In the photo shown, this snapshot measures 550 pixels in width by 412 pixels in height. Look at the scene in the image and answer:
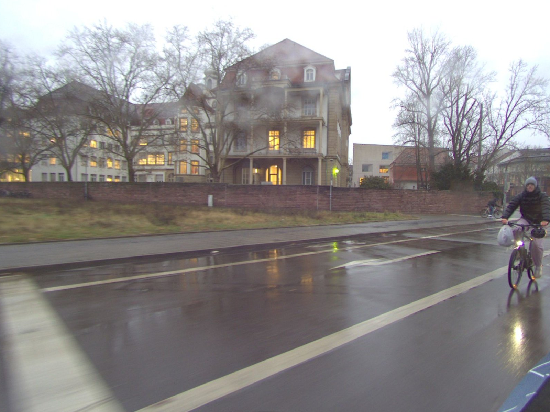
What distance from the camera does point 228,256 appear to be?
8.96 metres

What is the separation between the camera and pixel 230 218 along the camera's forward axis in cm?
1614

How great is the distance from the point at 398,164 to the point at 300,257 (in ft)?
218

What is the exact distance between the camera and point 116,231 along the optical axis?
1106cm

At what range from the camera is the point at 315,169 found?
44961mm

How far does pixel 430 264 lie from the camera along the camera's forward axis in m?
8.30

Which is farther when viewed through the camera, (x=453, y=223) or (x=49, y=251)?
(x=453, y=223)

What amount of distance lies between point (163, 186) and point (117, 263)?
29.9 m

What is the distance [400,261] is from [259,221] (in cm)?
868

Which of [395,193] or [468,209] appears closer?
[395,193]

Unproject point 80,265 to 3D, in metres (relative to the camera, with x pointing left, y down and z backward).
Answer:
(4.29, 1.26, -7.46)

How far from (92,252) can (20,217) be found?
7.87 metres

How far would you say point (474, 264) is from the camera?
8.13 meters

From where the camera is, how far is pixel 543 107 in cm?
3572

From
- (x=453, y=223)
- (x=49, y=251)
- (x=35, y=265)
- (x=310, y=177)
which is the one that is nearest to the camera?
(x=35, y=265)

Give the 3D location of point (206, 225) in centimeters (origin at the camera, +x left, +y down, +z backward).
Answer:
(283, 76, -1394)

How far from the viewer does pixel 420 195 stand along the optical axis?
33.1m

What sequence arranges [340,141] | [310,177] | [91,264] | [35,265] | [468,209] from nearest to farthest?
[35,265]
[91,264]
[468,209]
[310,177]
[340,141]

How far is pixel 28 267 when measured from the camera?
6863 mm

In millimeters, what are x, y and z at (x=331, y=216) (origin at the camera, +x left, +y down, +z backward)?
(-3386, 584, -20392)

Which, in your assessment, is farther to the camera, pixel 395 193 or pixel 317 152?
pixel 317 152

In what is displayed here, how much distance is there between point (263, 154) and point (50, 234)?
3445 cm

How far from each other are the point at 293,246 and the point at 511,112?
36.9 meters
